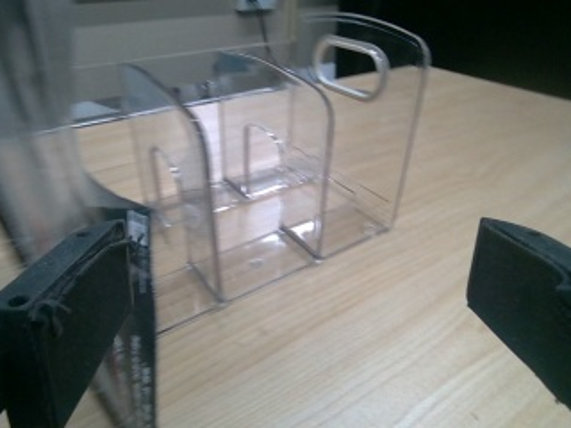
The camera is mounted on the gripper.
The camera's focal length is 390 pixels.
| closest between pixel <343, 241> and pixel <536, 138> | pixel <343, 241> |
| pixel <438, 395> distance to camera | 20.6 cm |
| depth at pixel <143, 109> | 25.2 cm |
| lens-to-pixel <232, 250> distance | 29.4 cm |
